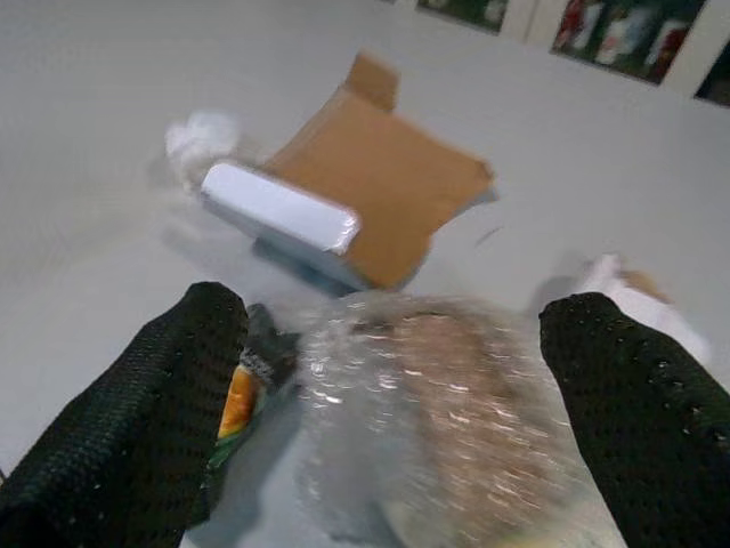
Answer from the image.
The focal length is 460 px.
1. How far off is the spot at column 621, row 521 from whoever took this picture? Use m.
approx. 0.073 m
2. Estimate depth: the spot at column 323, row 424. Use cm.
approx. 15.8 cm
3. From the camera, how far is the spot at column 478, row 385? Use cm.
approx. 14.0 cm
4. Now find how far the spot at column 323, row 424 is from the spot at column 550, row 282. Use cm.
approx. 19.2 cm
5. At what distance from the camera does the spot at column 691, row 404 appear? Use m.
approx. 0.061 m
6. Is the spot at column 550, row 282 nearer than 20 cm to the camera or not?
no
